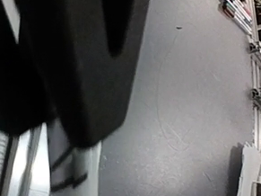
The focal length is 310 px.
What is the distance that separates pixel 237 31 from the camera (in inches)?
25.85

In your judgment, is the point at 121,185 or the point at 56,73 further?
the point at 121,185

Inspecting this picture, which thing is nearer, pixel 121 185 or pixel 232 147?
pixel 121 185

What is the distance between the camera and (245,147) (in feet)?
1.798

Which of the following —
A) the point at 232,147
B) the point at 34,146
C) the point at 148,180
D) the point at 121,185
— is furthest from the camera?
the point at 232,147

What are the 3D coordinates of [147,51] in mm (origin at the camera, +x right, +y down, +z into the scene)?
(22, -58, 385)

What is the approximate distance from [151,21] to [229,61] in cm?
24.9

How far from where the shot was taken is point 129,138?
1.098 feet

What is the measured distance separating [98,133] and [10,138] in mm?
217

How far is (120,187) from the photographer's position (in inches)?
12.36

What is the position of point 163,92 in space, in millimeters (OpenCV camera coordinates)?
(43, -8, 395)

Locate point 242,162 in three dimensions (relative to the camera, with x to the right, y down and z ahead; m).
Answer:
(0.210, 0.116, 0.535)

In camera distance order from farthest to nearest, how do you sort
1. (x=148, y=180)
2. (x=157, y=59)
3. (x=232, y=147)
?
(x=232, y=147) > (x=157, y=59) > (x=148, y=180)

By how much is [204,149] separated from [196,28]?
19.9 cm

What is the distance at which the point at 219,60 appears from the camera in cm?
54.9

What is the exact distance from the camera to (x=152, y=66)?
38.8 cm

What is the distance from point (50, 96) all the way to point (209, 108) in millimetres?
466

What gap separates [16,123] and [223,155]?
0.500m

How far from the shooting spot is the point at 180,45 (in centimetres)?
44.9

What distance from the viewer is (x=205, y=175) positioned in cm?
45.2

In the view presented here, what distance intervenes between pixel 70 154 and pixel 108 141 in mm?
258

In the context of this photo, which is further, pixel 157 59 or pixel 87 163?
pixel 157 59

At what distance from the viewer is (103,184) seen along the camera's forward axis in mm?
296
